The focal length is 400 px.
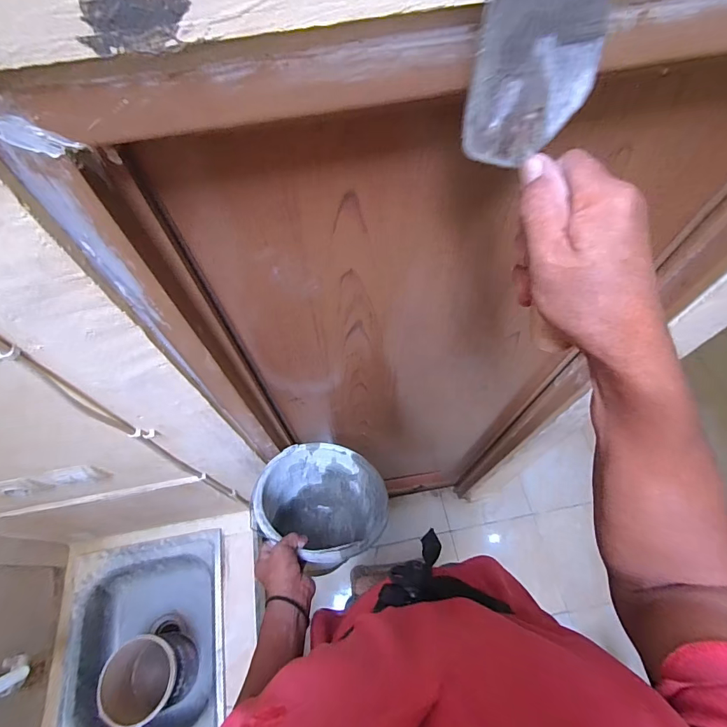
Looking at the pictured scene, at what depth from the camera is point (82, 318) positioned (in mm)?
360

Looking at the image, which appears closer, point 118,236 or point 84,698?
point 118,236

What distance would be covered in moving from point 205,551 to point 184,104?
3.755 ft

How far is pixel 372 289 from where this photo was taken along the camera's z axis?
1.668ft

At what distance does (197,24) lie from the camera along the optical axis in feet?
0.66

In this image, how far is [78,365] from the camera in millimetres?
418

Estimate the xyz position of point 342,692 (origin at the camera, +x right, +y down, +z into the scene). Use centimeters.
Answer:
(-1.4, 22.0, 26.4)

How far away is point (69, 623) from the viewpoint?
3.249 feet

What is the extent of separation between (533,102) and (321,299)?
12.39 inches

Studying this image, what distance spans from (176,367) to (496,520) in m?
1.75

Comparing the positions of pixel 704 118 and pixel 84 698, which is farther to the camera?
pixel 84 698

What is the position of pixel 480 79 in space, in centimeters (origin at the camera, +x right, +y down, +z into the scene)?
(6.2, -15.1, 21.6)

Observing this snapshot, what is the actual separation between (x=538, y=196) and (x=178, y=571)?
1337 mm

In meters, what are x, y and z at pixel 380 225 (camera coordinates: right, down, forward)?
(0.017, -0.142, 0.413)

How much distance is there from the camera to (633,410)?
26.3 cm

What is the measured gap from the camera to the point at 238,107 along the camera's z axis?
0.797ft

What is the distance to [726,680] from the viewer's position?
22.8cm

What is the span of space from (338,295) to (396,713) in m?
0.40

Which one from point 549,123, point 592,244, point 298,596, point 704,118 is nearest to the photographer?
point 592,244

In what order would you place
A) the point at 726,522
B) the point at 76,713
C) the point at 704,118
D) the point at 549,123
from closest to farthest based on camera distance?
the point at 549,123, the point at 726,522, the point at 704,118, the point at 76,713

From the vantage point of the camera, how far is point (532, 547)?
172.8 centimetres

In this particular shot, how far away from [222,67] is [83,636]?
4.363 ft

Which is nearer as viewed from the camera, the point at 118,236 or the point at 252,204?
the point at 118,236
